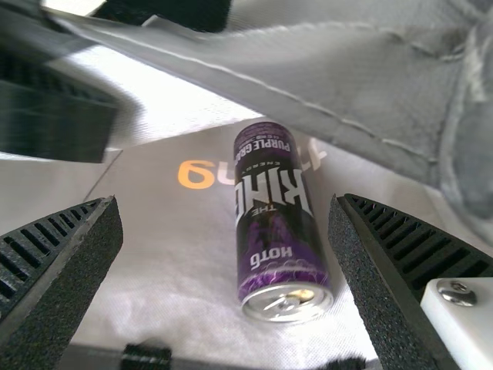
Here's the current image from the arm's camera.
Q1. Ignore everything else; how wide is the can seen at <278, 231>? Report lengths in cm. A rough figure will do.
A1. Width-wise, the can seen at <278, 231> comes in at 6 centimeters.

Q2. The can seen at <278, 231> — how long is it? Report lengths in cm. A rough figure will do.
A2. The longest measurement of the can seen at <278, 231> is around 17 centimeters.

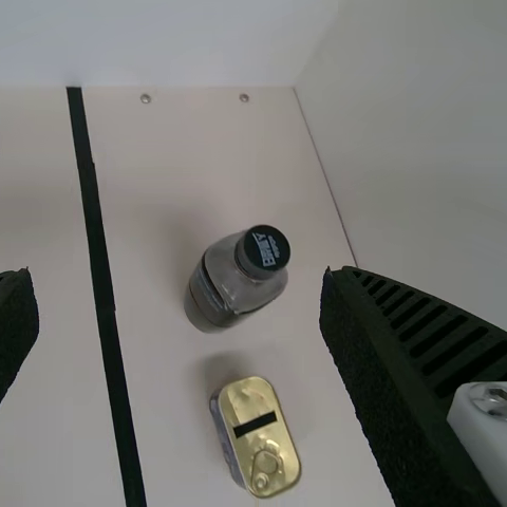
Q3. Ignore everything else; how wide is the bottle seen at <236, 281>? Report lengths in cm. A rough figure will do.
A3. Width-wise, the bottle seen at <236, 281> comes in at 7 centimeters.

